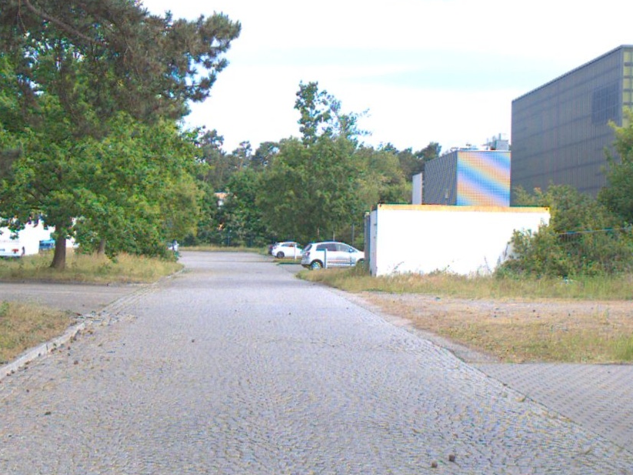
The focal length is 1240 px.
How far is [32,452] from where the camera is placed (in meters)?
9.15

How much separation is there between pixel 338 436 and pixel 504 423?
5.84ft

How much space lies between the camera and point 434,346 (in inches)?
756

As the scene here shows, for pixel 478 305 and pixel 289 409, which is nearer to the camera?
pixel 289 409

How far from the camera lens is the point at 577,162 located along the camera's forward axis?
6626 centimetres

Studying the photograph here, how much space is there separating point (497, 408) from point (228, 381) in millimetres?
3185

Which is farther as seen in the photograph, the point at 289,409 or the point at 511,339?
the point at 511,339

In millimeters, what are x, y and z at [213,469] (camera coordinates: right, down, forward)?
(-711, 1533, 8546)

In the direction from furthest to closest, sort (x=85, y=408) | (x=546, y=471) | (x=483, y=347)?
1. (x=483, y=347)
2. (x=85, y=408)
3. (x=546, y=471)

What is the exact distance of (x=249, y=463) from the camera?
879 cm

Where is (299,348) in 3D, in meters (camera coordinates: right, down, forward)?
(-0.26, 1.58, 18.59)

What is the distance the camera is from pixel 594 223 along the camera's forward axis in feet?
145

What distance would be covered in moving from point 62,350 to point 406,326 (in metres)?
8.15

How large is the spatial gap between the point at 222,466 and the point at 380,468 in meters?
1.11

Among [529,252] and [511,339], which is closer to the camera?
[511,339]

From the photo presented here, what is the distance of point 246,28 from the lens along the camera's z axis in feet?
79.1

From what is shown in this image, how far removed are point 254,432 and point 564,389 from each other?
5100mm

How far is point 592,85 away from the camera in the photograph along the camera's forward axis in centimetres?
6407

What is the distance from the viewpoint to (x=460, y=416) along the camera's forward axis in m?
11.5

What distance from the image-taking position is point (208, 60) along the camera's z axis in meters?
23.6

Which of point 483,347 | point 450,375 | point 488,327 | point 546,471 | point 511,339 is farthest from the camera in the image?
point 488,327

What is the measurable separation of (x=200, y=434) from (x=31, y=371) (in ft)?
17.8

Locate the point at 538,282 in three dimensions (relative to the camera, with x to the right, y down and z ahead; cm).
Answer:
(739, 142, 4223)
